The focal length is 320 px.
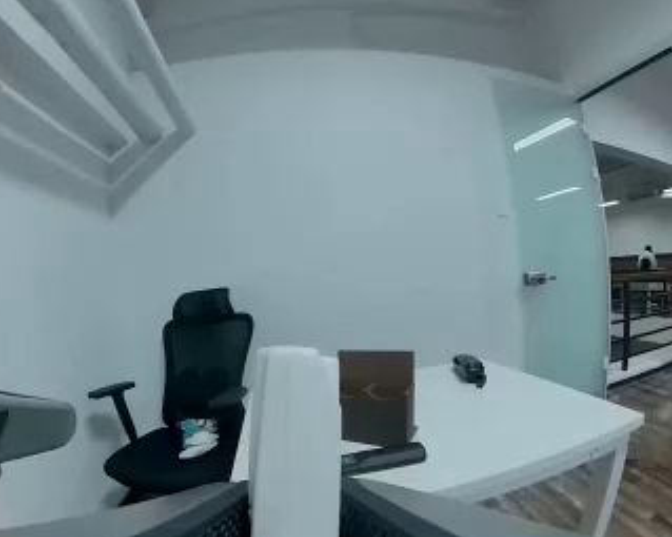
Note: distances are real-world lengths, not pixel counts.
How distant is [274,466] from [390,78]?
221.9cm

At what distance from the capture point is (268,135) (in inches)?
67.52

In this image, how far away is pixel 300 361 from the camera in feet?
0.31

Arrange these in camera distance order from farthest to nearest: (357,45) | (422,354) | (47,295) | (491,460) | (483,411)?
(357,45) > (422,354) > (47,295) > (483,411) > (491,460)

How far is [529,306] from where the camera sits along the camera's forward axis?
74.10 inches

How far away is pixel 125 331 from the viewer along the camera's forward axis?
147.2 centimetres

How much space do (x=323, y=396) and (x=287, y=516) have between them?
37 mm

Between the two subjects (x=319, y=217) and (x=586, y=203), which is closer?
(x=319, y=217)

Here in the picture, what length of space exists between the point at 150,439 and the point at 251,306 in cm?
82.0

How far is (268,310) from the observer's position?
161.0 cm

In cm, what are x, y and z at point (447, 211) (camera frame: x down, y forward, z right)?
(-34.0, 184.5, 64.8)

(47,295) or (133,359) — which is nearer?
(47,295)

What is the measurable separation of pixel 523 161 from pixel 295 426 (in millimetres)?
2412

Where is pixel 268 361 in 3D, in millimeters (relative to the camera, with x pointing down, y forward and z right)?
(28, 93, -21)

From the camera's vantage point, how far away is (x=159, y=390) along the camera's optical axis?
4.802 feet

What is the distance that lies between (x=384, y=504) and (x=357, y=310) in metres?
1.62

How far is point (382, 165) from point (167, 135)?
47.86 inches

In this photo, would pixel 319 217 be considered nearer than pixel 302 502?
No

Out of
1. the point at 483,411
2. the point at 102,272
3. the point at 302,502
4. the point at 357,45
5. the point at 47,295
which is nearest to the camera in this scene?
the point at 302,502

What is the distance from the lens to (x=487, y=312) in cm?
182.5

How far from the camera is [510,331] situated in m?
1.84

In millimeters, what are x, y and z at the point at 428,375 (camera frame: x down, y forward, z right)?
(316, 910, 285)

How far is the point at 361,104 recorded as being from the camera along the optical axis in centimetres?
182.9
